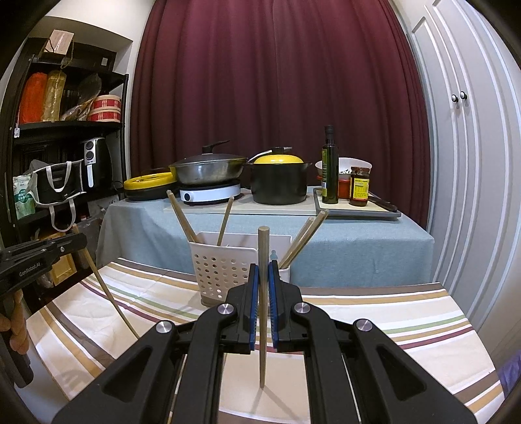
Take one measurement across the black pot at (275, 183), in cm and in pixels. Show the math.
Actual size ≈ 20.7 cm
Opposite edges: (250, 184), (306, 183)
Size in the image = √((306 − 250)² + (184 − 183)²) = 56 px
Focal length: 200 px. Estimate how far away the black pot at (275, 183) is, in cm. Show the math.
Distance = focal length × actual size ÷ size in the image = 200 × 20.7 ÷ 56 = 73.9 cm
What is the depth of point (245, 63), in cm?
88.6
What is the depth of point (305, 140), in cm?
96.3
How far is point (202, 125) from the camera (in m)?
1.069
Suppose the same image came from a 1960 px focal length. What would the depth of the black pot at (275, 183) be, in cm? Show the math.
Distance = focal length × actual size ÷ size in the image = 1960 × 20.7 ÷ 56 = 724.5 cm
